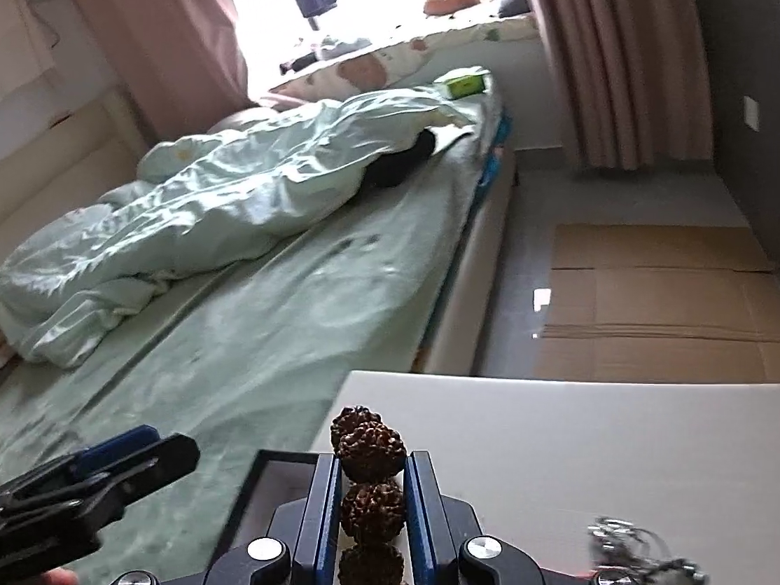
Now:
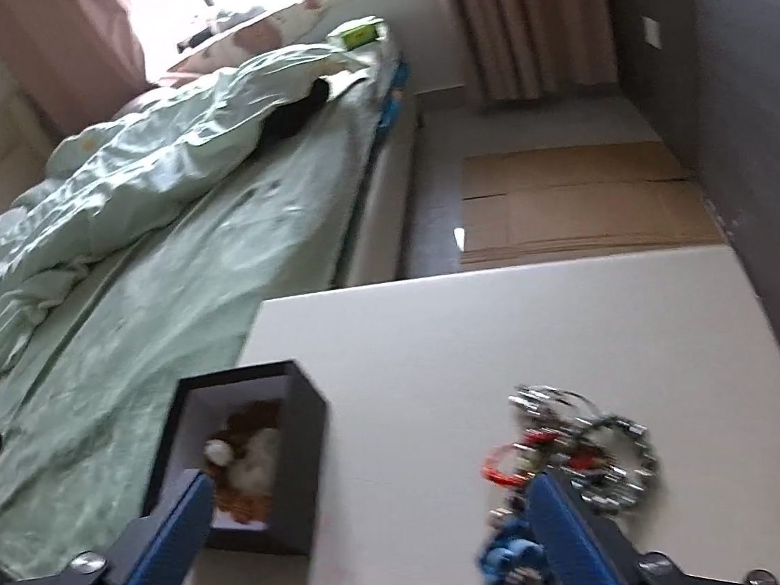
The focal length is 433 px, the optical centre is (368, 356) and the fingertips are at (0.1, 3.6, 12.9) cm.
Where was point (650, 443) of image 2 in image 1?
out of view
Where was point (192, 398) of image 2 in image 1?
[270, 468]
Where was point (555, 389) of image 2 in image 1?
[631, 524]
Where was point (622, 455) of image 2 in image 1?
out of view
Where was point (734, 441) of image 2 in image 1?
out of view
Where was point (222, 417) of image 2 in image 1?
[297, 489]
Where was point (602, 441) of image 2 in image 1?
[666, 583]
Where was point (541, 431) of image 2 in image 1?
[612, 567]
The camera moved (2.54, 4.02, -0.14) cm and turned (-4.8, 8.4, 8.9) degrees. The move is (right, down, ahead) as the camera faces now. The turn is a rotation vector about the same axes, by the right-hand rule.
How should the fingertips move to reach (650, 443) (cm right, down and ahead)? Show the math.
Match in image 1: out of view, so can't triangulate
Estimated depth ~ 20.9 cm
Right of the camera ~ 16.4 cm
Down from the camera ~ 5.1 cm
From the fingertips = (right, down, depth) - fingertips = (16.4, 5.1, 20.9) - (0.1, 3.6, 12.9) = (16.3, 1.5, 8.0) cm
Is that point where the fingertips would close? no
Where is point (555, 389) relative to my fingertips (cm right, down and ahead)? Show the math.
Match in image 1: (631, 524)
Lens distortion: too large to triangulate
Estimated depth ~ 25.0 cm
Right of the camera ~ 11.6 cm
Down from the camera ~ 2.0 cm
From the fingertips = (right, down, depth) - fingertips = (11.6, 2.0, 25.0) - (0.1, 3.6, 12.9) = (11.5, -1.6, 12.1) cm
Is that point where the fingertips would close? no
